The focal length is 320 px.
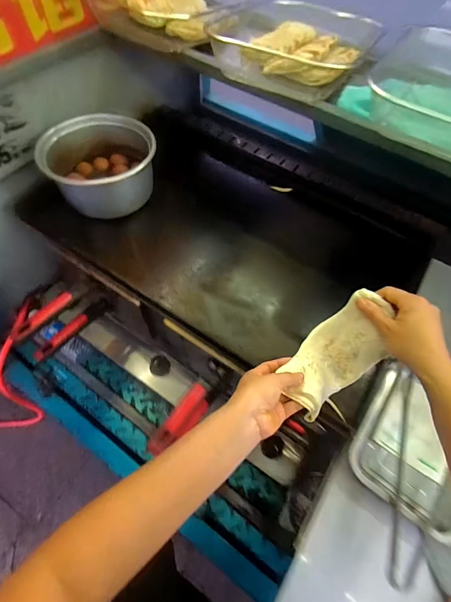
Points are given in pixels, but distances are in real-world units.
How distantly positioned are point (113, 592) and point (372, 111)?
27.66 inches

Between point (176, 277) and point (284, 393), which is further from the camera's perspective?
point (176, 277)

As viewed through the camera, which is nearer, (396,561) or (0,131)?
(396,561)

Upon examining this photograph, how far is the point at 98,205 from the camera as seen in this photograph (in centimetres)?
70.9

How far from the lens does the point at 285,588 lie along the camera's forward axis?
1.480 feet

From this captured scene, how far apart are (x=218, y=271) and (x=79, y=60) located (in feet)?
1.863

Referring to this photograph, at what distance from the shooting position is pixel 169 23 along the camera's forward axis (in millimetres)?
667

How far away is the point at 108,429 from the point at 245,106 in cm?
107.7

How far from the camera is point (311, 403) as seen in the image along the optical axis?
15.97 inches

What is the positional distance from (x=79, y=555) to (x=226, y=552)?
0.558 metres

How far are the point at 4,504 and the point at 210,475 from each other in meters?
1.369

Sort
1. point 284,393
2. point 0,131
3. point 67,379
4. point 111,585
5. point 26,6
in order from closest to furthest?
point 111,585
point 284,393
point 26,6
point 0,131
point 67,379

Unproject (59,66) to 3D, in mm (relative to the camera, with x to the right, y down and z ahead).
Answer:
(-355, -503, 677)

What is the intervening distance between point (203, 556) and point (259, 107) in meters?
1.258

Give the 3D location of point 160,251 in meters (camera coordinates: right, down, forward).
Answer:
(-0.153, -0.117, 0.750)

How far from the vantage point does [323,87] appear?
22.45 inches

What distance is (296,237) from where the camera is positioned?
0.743 meters

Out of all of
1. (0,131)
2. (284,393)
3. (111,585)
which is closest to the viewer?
(111,585)

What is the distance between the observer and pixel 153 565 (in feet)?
1.798

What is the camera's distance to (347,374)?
18.24 inches

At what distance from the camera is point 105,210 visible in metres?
0.720

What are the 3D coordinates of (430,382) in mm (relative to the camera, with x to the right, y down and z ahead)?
(220, 87, 341)
